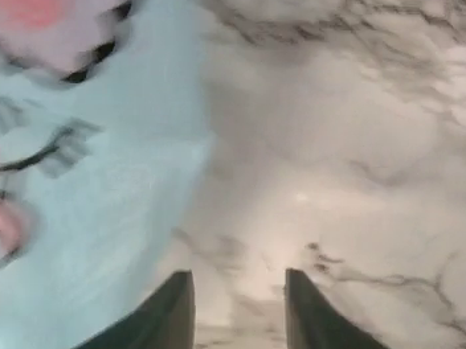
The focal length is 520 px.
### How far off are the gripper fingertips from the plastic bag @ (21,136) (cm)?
11.6 cm

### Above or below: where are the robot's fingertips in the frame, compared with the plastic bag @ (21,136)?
below

